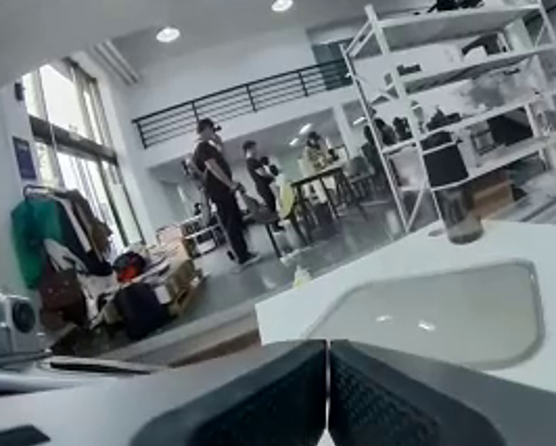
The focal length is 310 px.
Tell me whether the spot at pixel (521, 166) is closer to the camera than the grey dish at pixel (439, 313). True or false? false
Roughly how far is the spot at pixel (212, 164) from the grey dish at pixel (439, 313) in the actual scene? 329 cm
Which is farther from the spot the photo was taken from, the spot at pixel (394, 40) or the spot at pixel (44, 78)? the spot at pixel (44, 78)
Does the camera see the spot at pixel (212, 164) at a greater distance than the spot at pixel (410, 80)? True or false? true
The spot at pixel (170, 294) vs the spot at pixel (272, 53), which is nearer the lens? the spot at pixel (170, 294)
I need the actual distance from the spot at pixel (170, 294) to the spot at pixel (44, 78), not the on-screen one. 424 cm
